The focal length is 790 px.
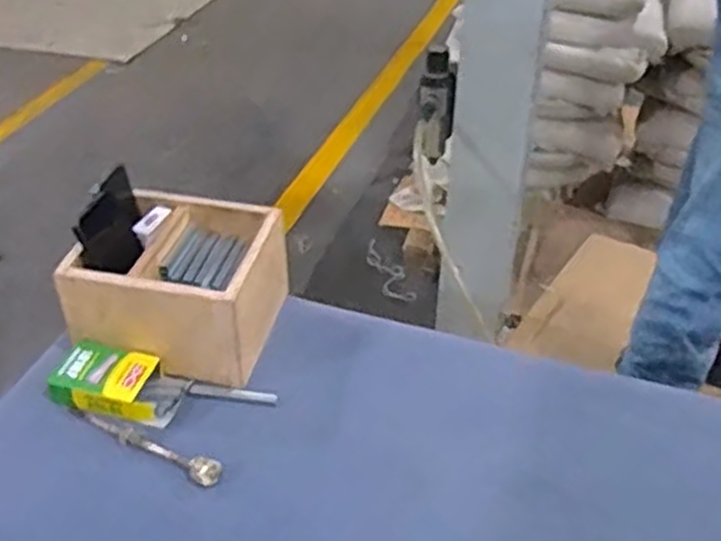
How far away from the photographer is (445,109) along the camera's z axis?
1.390 m

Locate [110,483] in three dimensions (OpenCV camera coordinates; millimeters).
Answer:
(-261, 222, 806)

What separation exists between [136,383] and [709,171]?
852mm

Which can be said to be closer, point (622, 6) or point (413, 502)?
point (413, 502)

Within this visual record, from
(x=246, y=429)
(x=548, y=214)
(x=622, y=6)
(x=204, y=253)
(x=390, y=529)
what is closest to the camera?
(x=390, y=529)

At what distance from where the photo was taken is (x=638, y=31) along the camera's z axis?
1961 millimetres

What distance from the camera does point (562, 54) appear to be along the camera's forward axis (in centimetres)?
202.2

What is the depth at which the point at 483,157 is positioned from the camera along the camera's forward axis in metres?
1.417

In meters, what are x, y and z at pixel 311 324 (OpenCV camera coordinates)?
(-0.064, 0.067, 0.987)

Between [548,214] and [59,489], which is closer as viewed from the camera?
[59,489]

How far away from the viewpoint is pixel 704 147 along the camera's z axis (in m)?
1.207

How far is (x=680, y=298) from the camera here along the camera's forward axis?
4.105 feet

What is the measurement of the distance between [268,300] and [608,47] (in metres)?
1.393

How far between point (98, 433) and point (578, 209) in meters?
1.692

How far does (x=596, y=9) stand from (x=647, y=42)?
0.140 metres

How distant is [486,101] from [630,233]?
0.985 meters

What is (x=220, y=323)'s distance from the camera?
86.3 cm

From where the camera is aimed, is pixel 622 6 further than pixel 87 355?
Yes

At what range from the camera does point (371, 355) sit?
96.3 centimetres

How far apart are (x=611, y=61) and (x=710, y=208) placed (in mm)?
906

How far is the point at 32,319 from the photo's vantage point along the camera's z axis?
7.555 feet

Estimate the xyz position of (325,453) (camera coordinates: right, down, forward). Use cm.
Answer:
(-4.0, 19.4, 85.0)

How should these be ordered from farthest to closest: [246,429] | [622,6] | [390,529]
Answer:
[622,6] → [246,429] → [390,529]
